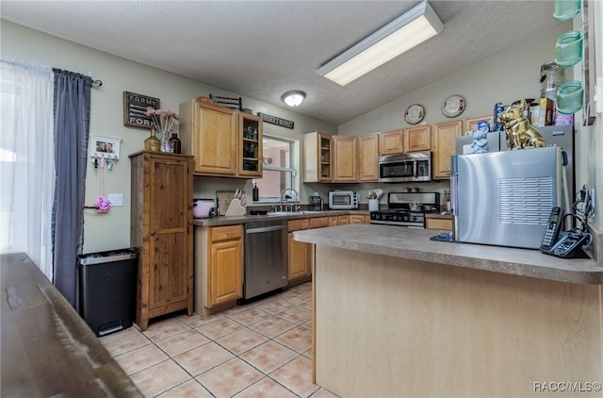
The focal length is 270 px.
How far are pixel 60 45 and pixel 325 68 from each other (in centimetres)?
254

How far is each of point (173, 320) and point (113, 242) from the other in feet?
3.08

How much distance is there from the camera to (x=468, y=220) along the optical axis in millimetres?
1264

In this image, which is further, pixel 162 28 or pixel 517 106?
pixel 162 28

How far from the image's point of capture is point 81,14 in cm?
209

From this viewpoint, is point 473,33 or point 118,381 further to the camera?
point 473,33

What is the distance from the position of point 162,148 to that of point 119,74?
80 centimetres

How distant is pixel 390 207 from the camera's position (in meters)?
4.53

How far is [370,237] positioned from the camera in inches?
57.0

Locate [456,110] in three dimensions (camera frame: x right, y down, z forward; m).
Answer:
(2.26, -1.28, 3.97)

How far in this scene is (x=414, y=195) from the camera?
432cm

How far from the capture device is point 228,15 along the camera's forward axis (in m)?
2.28

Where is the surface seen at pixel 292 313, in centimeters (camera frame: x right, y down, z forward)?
(-9, 118, 282)

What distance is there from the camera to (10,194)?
208cm

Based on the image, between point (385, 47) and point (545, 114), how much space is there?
5.88 feet

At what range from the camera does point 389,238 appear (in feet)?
4.65

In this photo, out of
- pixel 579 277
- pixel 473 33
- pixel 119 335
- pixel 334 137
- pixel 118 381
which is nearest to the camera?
pixel 118 381

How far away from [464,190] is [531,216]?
0.27 meters

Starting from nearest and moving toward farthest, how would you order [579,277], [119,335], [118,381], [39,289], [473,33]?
1. [118,381]
2. [579,277]
3. [39,289]
4. [119,335]
5. [473,33]

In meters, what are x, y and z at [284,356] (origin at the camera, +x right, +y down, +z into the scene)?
(-0.13, 1.18, 2.04)

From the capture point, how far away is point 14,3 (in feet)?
6.36

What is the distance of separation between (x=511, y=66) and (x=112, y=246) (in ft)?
16.9

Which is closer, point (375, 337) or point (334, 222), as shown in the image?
point (375, 337)
